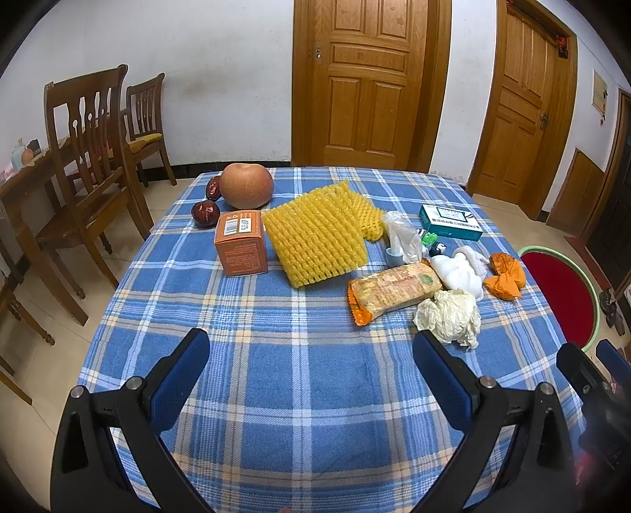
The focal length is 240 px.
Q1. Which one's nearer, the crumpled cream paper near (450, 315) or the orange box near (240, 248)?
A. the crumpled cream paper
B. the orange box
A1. A. the crumpled cream paper

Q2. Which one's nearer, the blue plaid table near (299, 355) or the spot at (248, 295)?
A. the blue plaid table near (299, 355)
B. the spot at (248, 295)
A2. A. the blue plaid table near (299, 355)

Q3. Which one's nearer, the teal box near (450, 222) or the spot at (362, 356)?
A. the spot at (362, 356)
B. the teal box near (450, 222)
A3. A. the spot at (362, 356)

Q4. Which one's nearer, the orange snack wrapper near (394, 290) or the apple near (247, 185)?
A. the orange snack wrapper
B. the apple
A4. A. the orange snack wrapper

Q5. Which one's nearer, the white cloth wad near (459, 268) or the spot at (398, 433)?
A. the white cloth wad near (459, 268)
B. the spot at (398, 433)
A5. B. the spot at (398, 433)

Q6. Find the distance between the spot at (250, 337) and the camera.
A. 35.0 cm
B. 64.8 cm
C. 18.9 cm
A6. C. 18.9 cm

